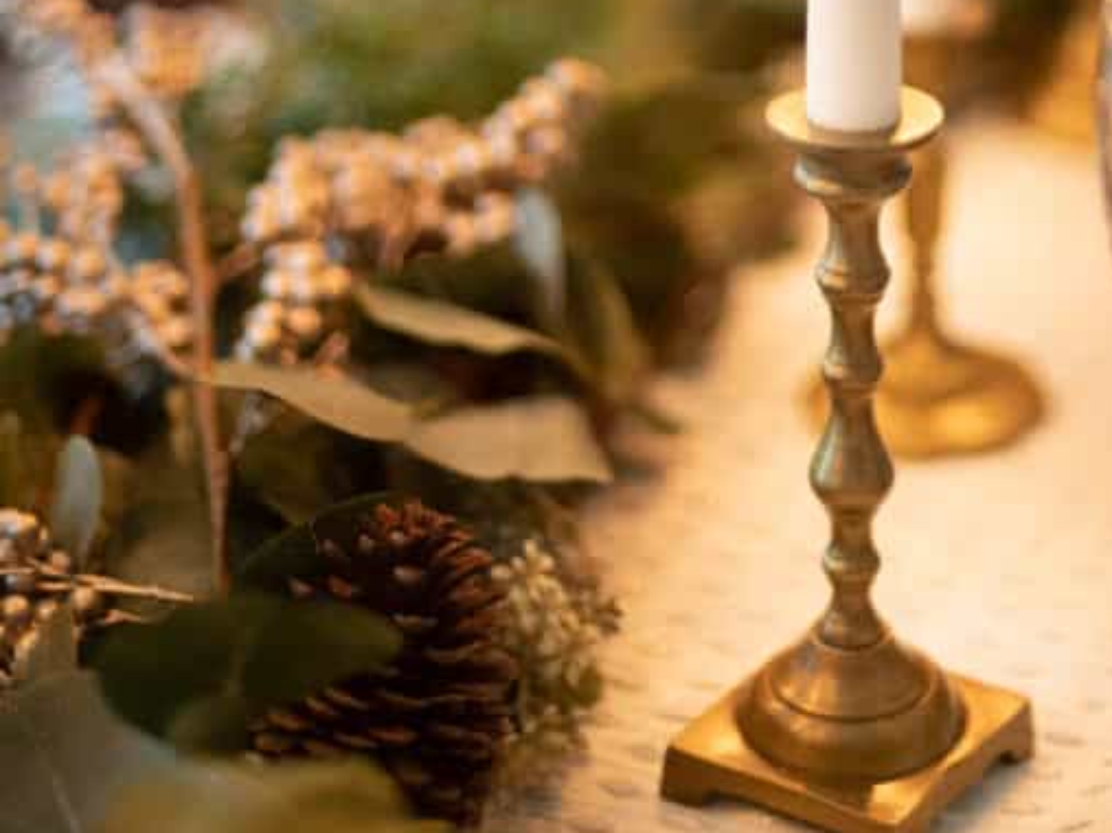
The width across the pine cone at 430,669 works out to 0.055 m.
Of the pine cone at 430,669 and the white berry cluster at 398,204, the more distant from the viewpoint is the white berry cluster.
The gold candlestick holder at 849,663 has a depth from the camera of 0.935 m.
